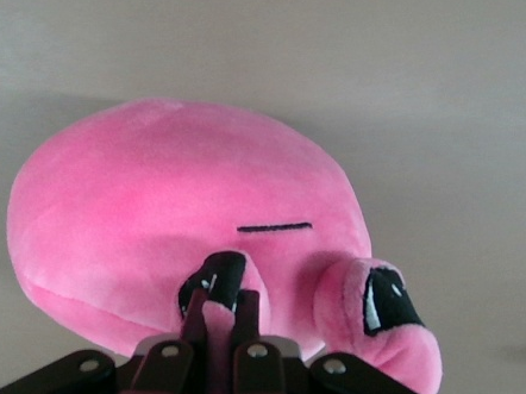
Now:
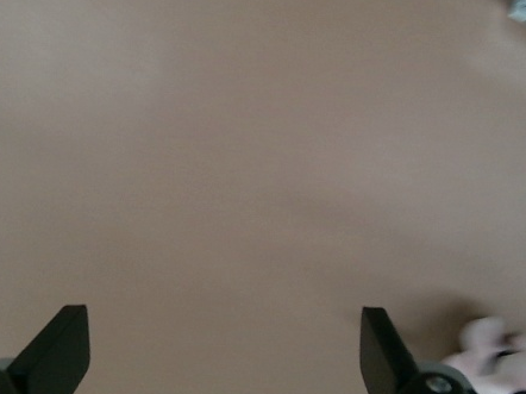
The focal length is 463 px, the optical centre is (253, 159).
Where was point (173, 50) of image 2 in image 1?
[199, 66]
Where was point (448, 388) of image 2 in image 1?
on the gripper
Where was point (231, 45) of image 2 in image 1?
[284, 40]
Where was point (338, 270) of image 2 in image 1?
[474, 308]
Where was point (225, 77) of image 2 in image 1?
[285, 91]
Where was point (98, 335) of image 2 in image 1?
out of view
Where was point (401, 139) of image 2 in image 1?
[523, 120]
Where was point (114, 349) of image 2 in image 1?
out of view
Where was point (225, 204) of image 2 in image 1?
hidden
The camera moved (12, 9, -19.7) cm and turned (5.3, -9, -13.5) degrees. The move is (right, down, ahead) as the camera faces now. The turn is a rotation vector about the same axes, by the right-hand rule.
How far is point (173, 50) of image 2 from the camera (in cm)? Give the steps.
Match in image 1: (199, 66)
Lens distortion: small
Corrected for the turn = (199, 66) rotated by (-5.3, 9, 13.5) degrees = (289, 108)
Shift in x = 289 − 173 = 116 px
Pixels from centre = 289 − 253 = 36 px
Depth = (focal length × move right − pixels from centre × move ahead) / shift = (463 × 12 − 36 × (-19.7)) / 116 = (5556 − (-709.2)) / 116 = 6265.2 / 116 = 54.0 cm
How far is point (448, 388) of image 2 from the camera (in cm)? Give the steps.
Match in image 1: it moves with the camera, so can't triangulate
Estimated depth ≈ 10.2 cm
